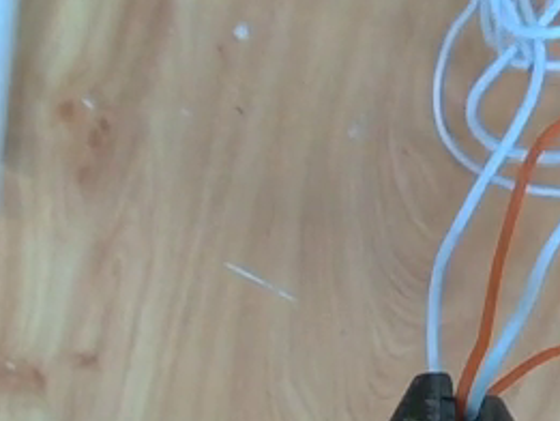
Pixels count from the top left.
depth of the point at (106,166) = 286mm
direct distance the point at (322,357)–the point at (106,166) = 84mm
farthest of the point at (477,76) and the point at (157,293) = The point at (157,293)
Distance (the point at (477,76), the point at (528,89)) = 14mm
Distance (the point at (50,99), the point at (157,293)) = 63mm
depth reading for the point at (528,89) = 240mm
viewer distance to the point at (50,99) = 286mm
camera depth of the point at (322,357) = 280mm
